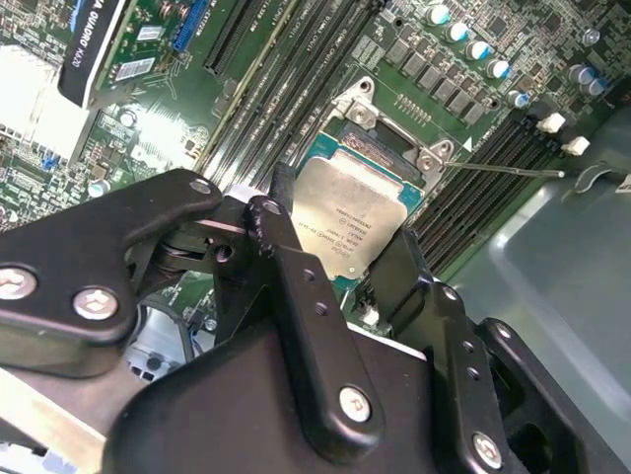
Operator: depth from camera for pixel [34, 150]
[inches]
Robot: 8.4 in
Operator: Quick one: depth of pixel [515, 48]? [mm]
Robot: 195 mm
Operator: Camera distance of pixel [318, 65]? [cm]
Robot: 19.6 cm
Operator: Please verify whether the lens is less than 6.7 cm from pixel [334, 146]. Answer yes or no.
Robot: no
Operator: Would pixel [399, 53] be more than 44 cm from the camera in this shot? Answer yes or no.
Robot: no
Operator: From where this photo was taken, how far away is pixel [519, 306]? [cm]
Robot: 20.4 cm
